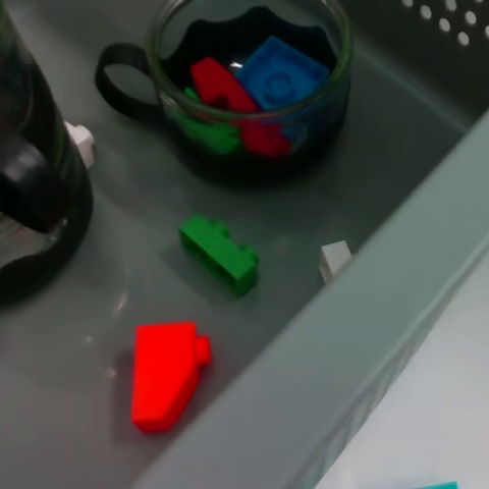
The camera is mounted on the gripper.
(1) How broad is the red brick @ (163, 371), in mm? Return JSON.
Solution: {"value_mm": 21}
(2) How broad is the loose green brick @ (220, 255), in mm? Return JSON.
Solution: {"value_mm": 13}
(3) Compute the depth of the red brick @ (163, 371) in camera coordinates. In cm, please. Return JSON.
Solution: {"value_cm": 18.8}
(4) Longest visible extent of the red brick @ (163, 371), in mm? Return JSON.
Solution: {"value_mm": 33}
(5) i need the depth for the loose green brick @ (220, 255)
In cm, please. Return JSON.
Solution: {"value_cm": 20.9}
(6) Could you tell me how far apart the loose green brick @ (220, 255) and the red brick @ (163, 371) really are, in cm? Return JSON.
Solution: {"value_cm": 4.3}
